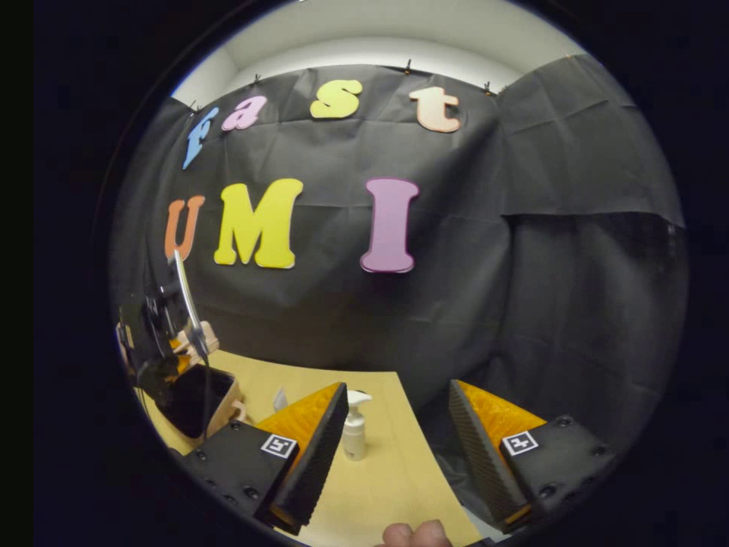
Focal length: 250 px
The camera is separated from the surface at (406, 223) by 30.1 inches.
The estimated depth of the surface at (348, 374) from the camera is 30.3 inches.
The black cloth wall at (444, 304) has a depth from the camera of 31.4 inches.
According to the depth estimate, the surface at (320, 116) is 28.8 inches from the camera.
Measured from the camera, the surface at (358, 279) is 30.5 inches away.
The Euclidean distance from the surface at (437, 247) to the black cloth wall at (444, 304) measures 8.5 inches.
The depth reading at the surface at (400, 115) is 29.0 inches.
